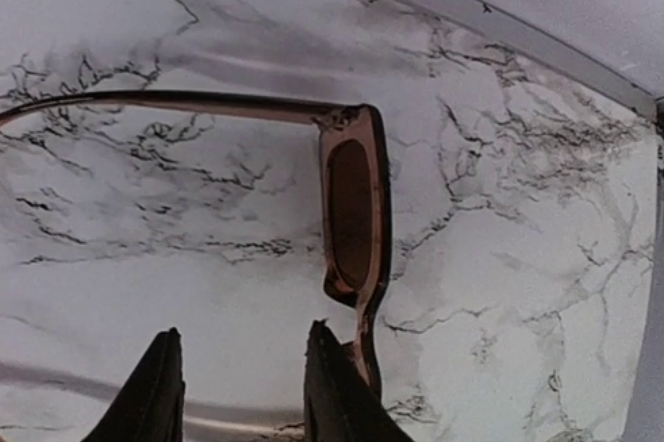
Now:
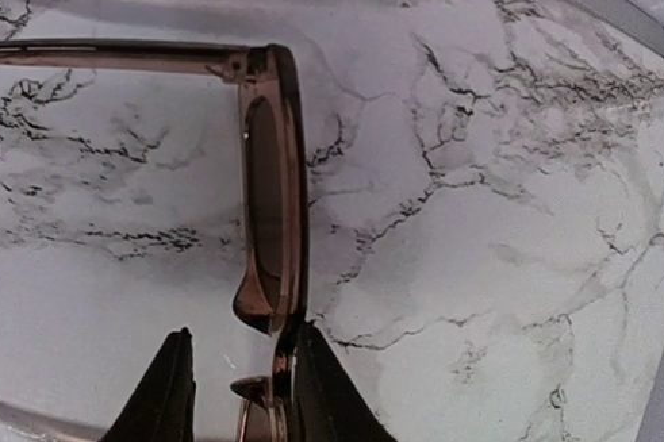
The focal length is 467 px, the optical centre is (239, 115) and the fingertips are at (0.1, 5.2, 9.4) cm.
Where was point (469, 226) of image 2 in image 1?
[480, 239]
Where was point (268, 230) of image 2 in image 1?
[345, 237]
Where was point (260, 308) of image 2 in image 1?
[346, 290]
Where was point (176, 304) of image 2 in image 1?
[273, 297]
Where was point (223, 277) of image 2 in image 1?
[309, 276]
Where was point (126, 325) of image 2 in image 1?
[235, 315]
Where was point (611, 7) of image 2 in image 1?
[586, 70]
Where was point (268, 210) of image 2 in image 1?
[345, 222]
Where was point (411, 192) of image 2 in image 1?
[439, 213]
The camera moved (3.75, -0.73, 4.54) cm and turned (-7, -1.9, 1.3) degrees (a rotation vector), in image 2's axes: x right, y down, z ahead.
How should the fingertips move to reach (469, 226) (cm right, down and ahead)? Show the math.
Match in image 1: (480, 239)
Lens distortion: too large to triangulate
Depth: about 14.2 cm
Right of the camera: about 7.8 cm
Down from the camera: about 3.7 cm
From the fingertips = (right, down, depth) - fingertips = (7.8, 3.7, 14.2) - (0.1, 5.2, 9.4) = (7.7, -1.5, 4.8) cm
Between the fingers? no
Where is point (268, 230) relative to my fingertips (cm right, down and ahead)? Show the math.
Match in image 1: (345, 237)
Lens distortion: small
With the camera's turn undone = (345, 237) rotated by (7, 1.9, -1.3) degrees = (361, 176)
Disparity in x = 361 - 268 = 93 px
Pixels from centre = 361 - 239 = 122 px
Depth = (focal length * move right - pixels from centre * move ahead) / disparity = (467 * 3.75 - 122 * 4.54) / 93 = (1751.25 - 553.88) / 93 = 1197.37 / 93 = 12.9 cm
Right of the camera = (x - centre x) * depth / focal length = (268 - 239) * 12.9 / 467 = 0.8 cm
Down from the camera = (y - centre y) * depth / focal length = (230 - 115) * 12.9 / 467 = 3.2 cm
From the fingertips = (right, down, depth) - fingertips = (0.8, 3.2, 12.9) - (0.1, 5.2, 9.4) = (0.7, -2.0, 3.5) cm
Between the fingers? no
